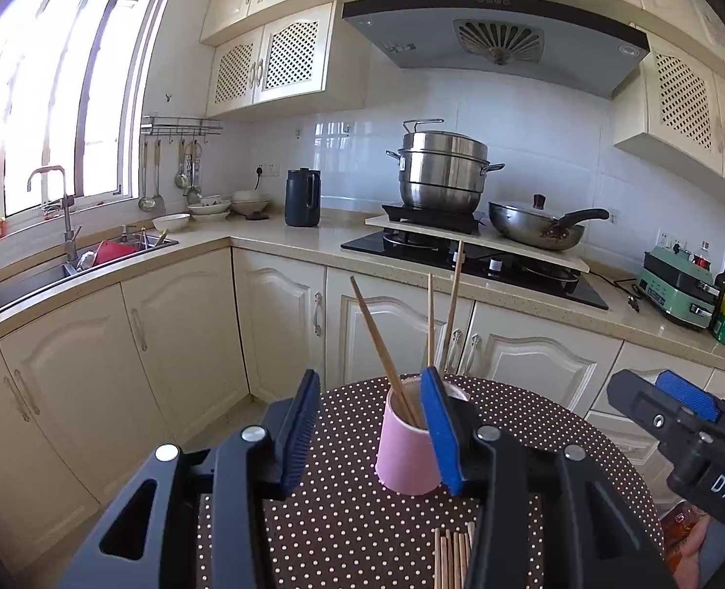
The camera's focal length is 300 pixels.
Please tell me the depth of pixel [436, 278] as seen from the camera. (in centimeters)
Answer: About 69.0 centimeters.
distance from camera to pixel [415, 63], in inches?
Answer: About 38.2 inches.
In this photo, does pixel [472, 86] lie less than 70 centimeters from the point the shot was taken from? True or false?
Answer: False.
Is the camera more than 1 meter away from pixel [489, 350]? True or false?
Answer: False.
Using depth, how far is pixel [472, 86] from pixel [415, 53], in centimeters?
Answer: About 27.1 centimeters.
